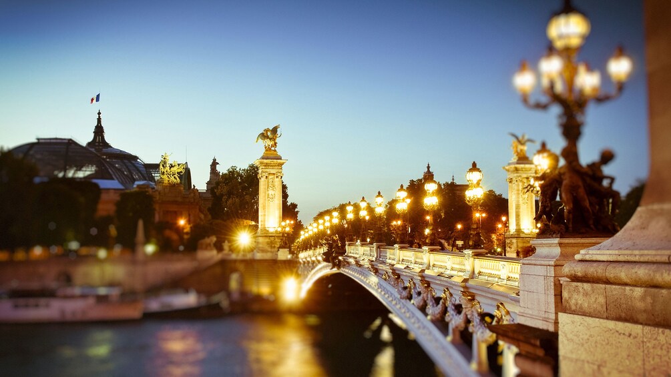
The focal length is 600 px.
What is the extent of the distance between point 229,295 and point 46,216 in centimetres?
441

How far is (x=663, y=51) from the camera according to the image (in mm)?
5480

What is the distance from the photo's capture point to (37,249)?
721 centimetres

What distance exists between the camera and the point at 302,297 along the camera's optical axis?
39500 mm

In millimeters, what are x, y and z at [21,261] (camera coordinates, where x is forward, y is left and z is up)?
(7285, 3839, -889)

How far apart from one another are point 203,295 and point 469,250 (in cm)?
629

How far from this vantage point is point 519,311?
8188 mm

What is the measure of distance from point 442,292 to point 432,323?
4.48 feet

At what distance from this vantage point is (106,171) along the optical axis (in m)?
7.78

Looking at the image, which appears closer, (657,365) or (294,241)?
(657,365)

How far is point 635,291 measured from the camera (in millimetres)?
5305

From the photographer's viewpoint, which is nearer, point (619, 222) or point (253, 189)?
point (619, 222)

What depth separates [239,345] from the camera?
2658cm

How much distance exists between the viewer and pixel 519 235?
121 ft

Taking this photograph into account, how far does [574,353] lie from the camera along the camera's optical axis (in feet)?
19.9

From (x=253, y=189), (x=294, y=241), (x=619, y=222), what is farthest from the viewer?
(x=294, y=241)

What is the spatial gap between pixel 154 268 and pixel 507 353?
5239mm

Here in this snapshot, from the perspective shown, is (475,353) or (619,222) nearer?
(619,222)

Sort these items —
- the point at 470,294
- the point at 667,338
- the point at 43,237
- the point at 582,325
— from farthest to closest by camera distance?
the point at 470,294
the point at 43,237
the point at 582,325
the point at 667,338

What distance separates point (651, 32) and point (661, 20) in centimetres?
14

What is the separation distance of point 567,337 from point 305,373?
28.2 metres

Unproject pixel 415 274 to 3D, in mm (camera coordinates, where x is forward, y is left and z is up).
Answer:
(16750, -2249, -2418)

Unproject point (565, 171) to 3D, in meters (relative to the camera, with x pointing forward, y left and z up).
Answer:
(7.40, -2.85, 0.21)
